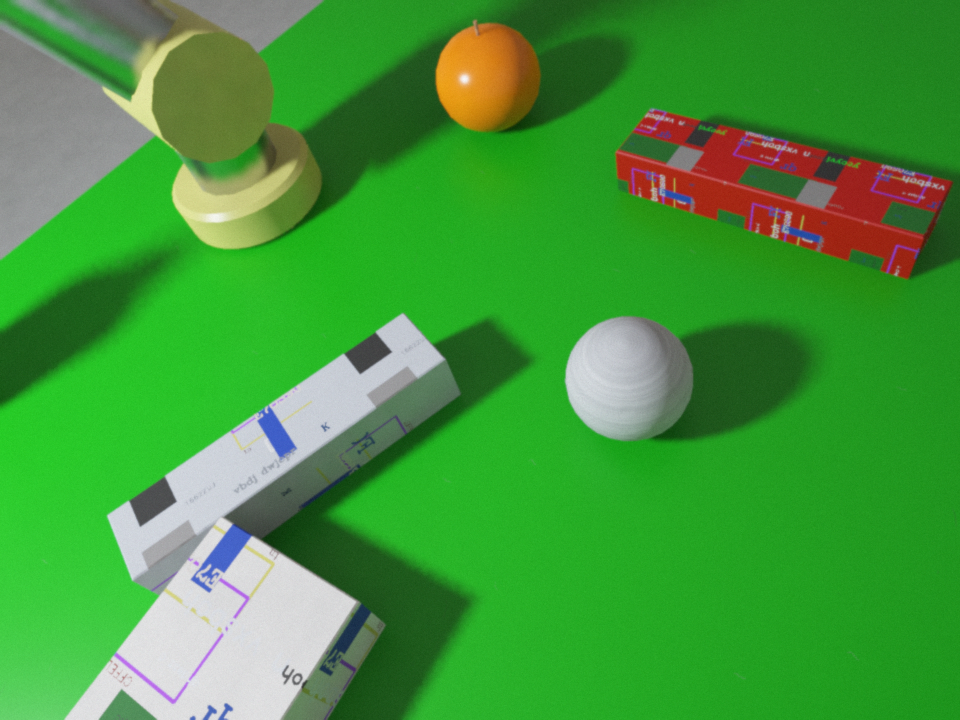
How far back from the lens is the point at column 899, row 149?
Answer:
about 459 mm
Which of the box near column 784, row 190 and the ball near column 629, row 378 is at the greater distance from the camera?
Answer:
the box
Camera distance of the point at column 905, row 186?
Answer:
about 399 mm
